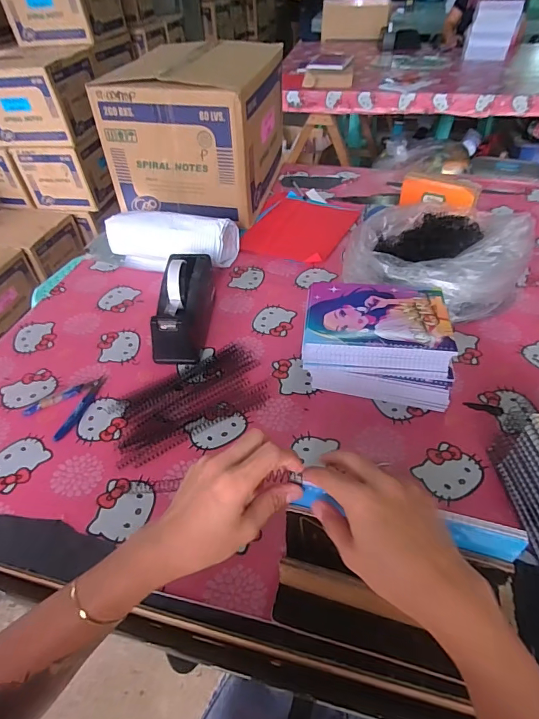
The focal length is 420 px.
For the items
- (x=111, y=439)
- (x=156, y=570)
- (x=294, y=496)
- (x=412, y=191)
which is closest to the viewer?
(x=156, y=570)

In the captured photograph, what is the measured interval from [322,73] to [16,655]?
2369 millimetres

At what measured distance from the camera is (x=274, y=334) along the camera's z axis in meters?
0.757

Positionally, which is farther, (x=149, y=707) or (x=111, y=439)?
(x=149, y=707)

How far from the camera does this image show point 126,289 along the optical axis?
34.54 inches

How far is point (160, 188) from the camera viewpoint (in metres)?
1.000

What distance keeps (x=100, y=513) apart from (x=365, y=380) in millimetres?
397

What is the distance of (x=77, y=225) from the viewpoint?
2302 millimetres

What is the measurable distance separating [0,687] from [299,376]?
19.32 inches

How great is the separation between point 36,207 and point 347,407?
241.2 centimetres

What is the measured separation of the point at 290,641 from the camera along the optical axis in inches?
16.76

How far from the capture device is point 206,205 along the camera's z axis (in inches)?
40.10

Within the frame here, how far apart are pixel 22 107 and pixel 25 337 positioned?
184.7 centimetres

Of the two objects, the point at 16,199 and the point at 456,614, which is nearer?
the point at 456,614

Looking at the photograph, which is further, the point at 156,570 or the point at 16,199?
the point at 16,199

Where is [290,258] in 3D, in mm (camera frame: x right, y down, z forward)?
(46, -223, 924)

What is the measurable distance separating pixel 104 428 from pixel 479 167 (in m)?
2.348

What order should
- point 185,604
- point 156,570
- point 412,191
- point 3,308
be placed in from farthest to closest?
point 3,308 → point 412,191 → point 185,604 → point 156,570

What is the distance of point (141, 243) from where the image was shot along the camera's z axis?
0.901 metres

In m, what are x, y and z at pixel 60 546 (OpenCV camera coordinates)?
(-0.247, 0.221, 0.496)

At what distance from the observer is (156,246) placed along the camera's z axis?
89.2cm

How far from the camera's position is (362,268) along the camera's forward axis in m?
0.742

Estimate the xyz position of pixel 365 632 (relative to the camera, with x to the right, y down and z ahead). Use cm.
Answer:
(9.9, 27.9, 43.1)
